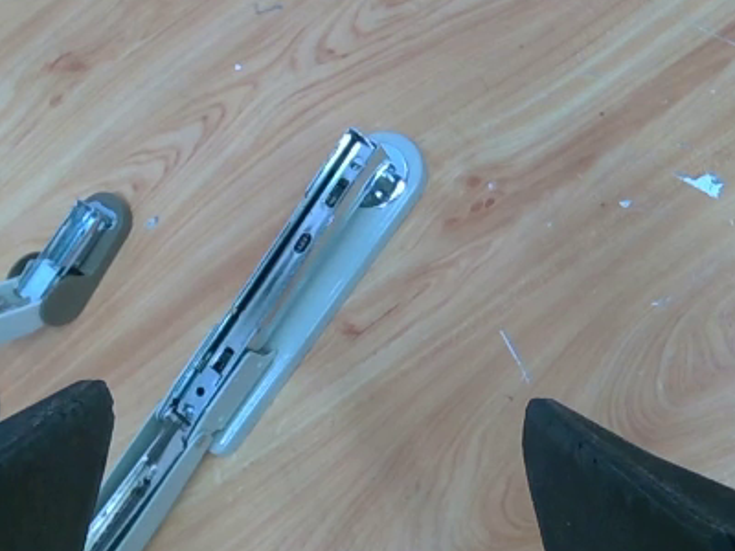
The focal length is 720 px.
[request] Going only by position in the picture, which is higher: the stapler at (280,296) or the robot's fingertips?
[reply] In the picture, the stapler at (280,296) appears higher than the robot's fingertips.
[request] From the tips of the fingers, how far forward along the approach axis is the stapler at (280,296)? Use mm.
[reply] 106mm in the pointing direction.
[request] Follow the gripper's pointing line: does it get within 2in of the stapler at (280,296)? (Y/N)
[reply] N
